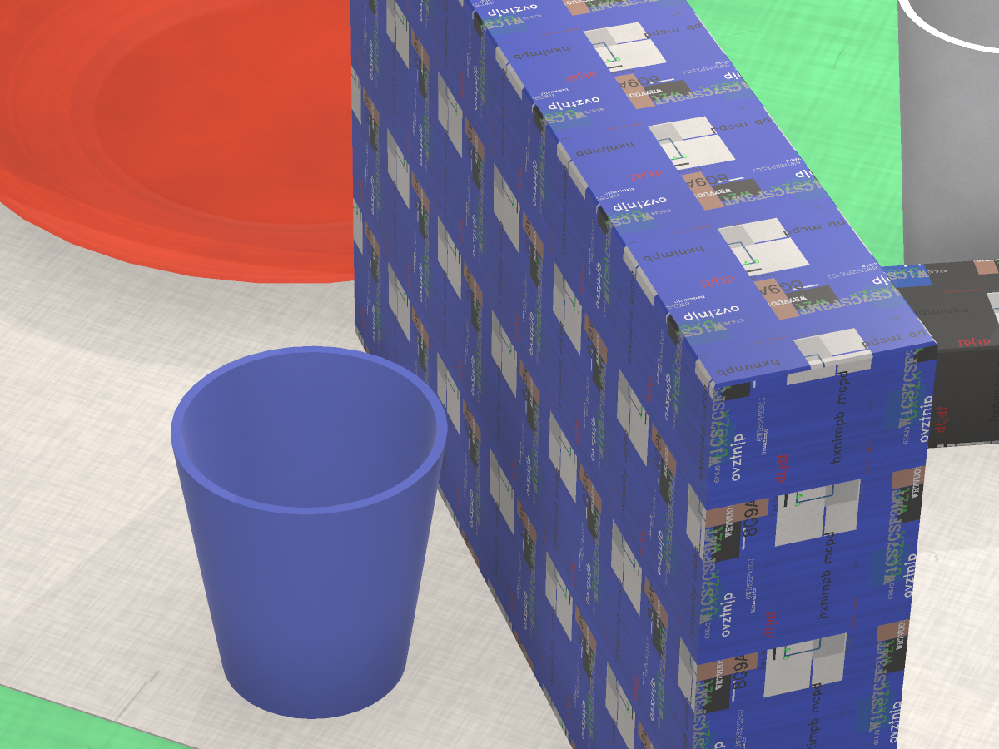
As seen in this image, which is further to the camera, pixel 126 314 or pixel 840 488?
pixel 126 314

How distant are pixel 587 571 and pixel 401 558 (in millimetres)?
59

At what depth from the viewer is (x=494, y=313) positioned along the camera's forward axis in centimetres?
106.0

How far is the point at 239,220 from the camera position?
50.18 inches

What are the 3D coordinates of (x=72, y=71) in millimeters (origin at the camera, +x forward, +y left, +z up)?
(1345, 156, 111)

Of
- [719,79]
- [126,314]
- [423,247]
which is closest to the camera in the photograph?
[719,79]

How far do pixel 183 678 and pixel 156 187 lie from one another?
0.256 meters

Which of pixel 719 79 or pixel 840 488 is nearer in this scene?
pixel 840 488

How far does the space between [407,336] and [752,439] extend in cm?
28.0

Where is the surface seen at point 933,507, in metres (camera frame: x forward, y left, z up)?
(1.159, -0.137, -0.042)

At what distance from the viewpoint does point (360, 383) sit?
1.078m

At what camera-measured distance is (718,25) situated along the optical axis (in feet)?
4.568

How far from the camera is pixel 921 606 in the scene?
3.676ft

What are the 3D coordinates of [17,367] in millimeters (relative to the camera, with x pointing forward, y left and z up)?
(1212, 158, 2)

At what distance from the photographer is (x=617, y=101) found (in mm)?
987

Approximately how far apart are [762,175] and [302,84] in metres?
0.416

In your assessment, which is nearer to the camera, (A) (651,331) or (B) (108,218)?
(A) (651,331)

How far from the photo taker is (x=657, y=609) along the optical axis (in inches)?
37.88

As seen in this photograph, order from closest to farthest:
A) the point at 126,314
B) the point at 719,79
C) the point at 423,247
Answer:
1. the point at 719,79
2. the point at 423,247
3. the point at 126,314

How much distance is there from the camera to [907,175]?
1231 mm

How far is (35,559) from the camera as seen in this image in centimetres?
113.3

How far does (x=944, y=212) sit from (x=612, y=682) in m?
0.275

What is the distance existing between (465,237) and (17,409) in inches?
7.70
